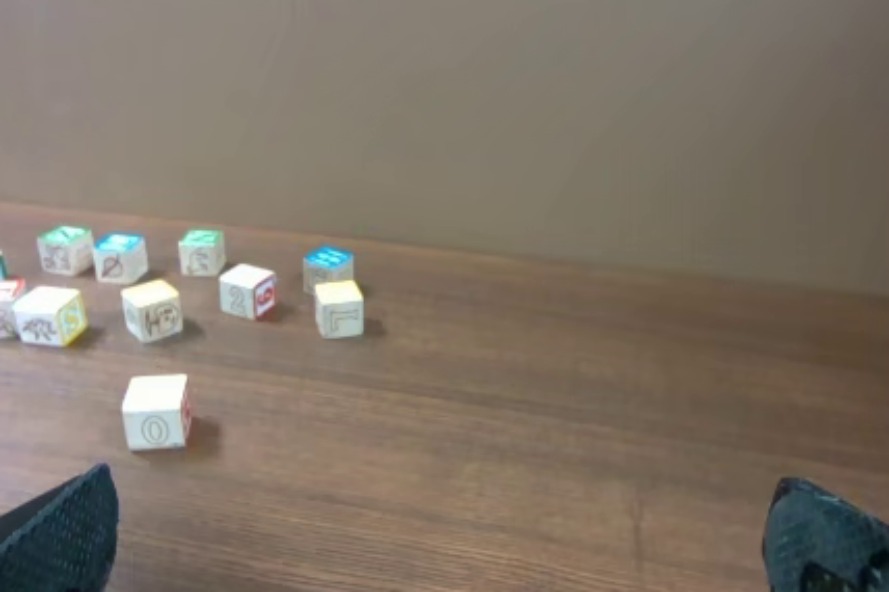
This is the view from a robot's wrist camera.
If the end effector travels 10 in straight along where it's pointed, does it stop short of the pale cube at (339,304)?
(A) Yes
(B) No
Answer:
A
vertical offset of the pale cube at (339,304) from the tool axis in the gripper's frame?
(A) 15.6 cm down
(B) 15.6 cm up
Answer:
A
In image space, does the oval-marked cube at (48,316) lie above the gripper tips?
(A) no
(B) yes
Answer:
B
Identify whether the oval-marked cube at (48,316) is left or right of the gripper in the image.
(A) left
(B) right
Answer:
A
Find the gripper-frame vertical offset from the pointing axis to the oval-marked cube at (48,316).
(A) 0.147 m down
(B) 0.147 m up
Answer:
A
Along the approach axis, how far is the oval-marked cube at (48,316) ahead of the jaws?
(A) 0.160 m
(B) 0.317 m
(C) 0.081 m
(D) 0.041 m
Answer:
B
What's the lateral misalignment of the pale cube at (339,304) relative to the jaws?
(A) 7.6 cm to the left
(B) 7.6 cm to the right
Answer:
A
